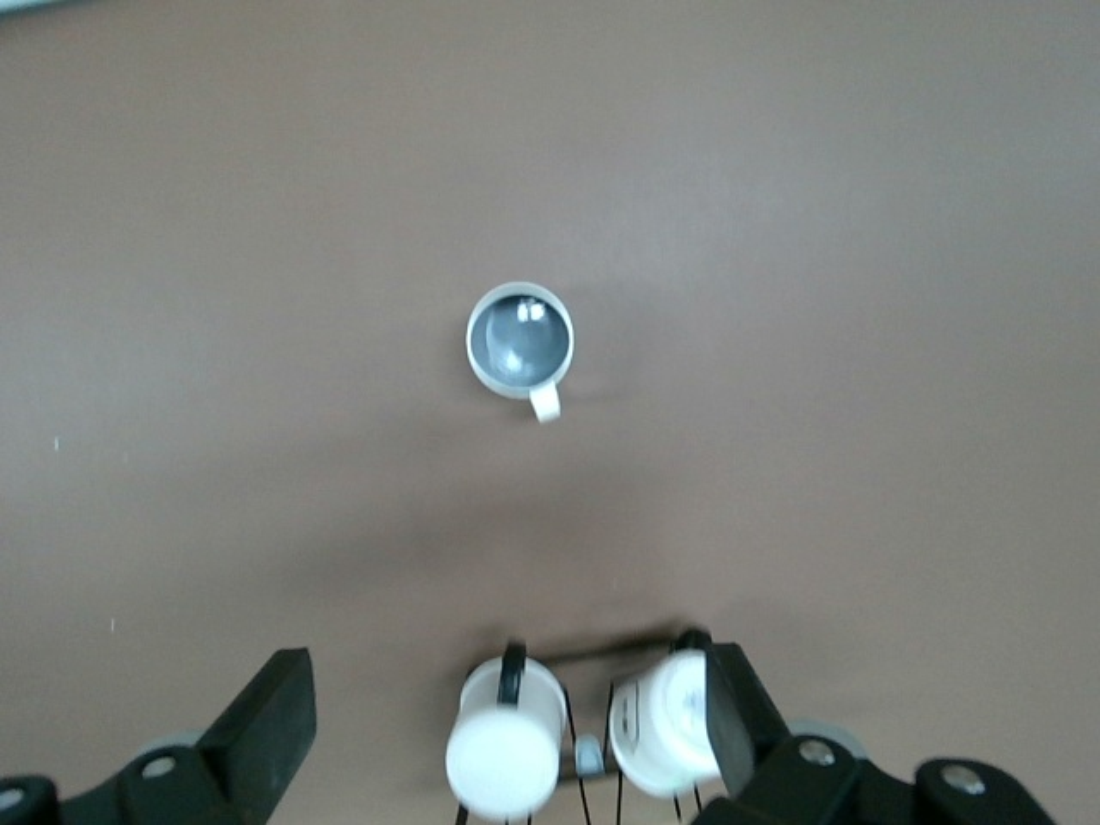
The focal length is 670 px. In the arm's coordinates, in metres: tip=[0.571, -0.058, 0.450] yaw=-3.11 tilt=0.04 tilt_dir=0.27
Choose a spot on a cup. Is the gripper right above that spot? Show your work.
Cup: at (521, 325)
Where the gripper would land: (556, 418)
Offset right in the image ≈ -0.028 m
Offset up in the image ≈ 0.085 m
Image right, in the arm's axes = (cos(yaw), sin(yaw)) = (cos(-3.11), sin(-3.11)) = (-1.000, -0.032)
Image up, in the arm's axes = (-sin(yaw), cos(yaw)) = (0.032, -1.000)
Move = offset right × image right + offset up × image up = -0.028 × (-1.000, -0.032) + 0.085 × (0.032, -1.000) = (0.031, -0.084) m
Target = tip + move = (0.571, -0.058) + (0.031, -0.084) = (0.602, -0.142) m
Distance to move = √(0.031² + (-0.084)²) = 0.090 m
Lined up (within 0.02 m)? 0.090 ≥ 0.02, so no
